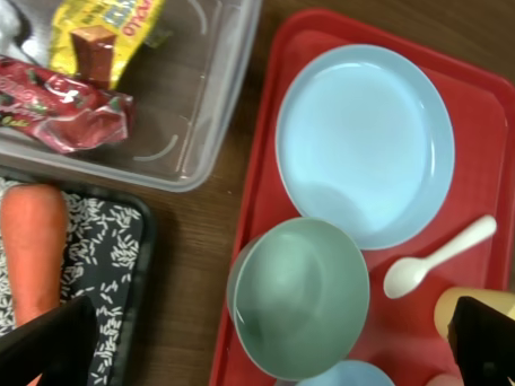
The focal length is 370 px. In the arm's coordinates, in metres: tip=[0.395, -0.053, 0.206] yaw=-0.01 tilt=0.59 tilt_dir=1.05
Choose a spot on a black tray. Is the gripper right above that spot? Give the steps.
Black tray: at (131, 310)
Spot straight below the gripper: (193, 239)
Offset right in the image ~ -0.045 m
Offset up in the image ~ -0.054 m
Image right, in the arm's axes = (cos(yaw), sin(yaw)) = (cos(-0.01), sin(-0.01)) = (1.000, -0.010)
Image up, in the arm's axes = (-sin(yaw), cos(yaw)) = (0.010, 1.000)
Move = offset right * image right + offset up * image up = -0.045 * (1.000, -0.010) + (-0.054) * (0.010, 1.000) = (-0.046, -0.054) m
New position = tip + move = (0.395, -0.053) + (-0.046, -0.054) = (0.349, -0.107) m
Length of the move = sqrt((-0.046)**2 + (-0.054)**2) = 0.071 m
Lined up (within 0.02 m)? 0.071 >= 0.02, so no
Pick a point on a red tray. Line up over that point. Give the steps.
Red tray: at (255, 185)
Spot straight below the gripper: (193, 239)
Offset right in the image ~ 0.051 m
Offset up in the image ~ 0.046 m
Image right, in the arm's axes = (cos(yaw), sin(yaw)) = (cos(-0.01), sin(-0.01)) = (1.000, -0.010)
Image up, in the arm's axes = (-sin(yaw), cos(yaw)) = (0.010, 1.000)
Move = offset right * image right + offset up * image up = 0.051 * (1.000, -0.010) + 0.046 * (0.010, 1.000) = (0.051, 0.045) m
New position = tip + move = (0.395, -0.053) + (0.051, 0.045) = (0.446, -0.008) m
Length of the move = sqrt(0.051**2 + 0.045**2) = 0.068 m
Lined up before the move (within 0.02 m)? 0.068 >= 0.02, so no
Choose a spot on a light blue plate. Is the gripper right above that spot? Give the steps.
Light blue plate: at (366, 141)
Spot straight below the gripper: (193, 239)
Offset right in the image ~ 0.159 m
Offset up in the image ~ 0.091 m
Image right, in the arm's axes = (cos(yaw), sin(yaw)) = (cos(-0.01), sin(-0.01)) = (1.000, -0.010)
Image up, in the arm's axes = (-sin(yaw), cos(yaw)) = (0.010, 1.000)
Move = offset right * image right + offset up * image up = 0.159 * (1.000, -0.010) + 0.091 * (0.010, 1.000) = (0.160, 0.089) m
New position = tip + move = (0.395, -0.053) + (0.160, 0.089) = (0.555, 0.036) m
Length of the move = sqrt(0.160**2 + 0.089**2) = 0.183 m
Lined up (within 0.02 m)? 0.183 >= 0.02, so no
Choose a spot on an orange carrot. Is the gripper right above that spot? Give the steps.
Orange carrot: at (32, 247)
Spot straight below the gripper: (193, 239)
Offset right in the image ~ -0.105 m
Offset up in the image ~ -0.001 m
Image right, in the arm's axes = (cos(yaw), sin(yaw)) = (cos(-0.01), sin(-0.01)) = (1.000, -0.010)
Image up, in the arm's axes = (-sin(yaw), cos(yaw)) = (0.010, 1.000)
Move = offset right * image right + offset up * image up = -0.105 * (1.000, -0.010) + (-0.001) * (0.010, 1.000) = (-0.105, 0.000) m
New position = tip + move = (0.395, -0.053) + (-0.105, 0.000) = (0.290, -0.053) m
Length of the move = sqrt((-0.105)**2 + 0.000**2) = 0.105 m
Lined up (within 0.02 m)? 0.105 >= 0.02, so no
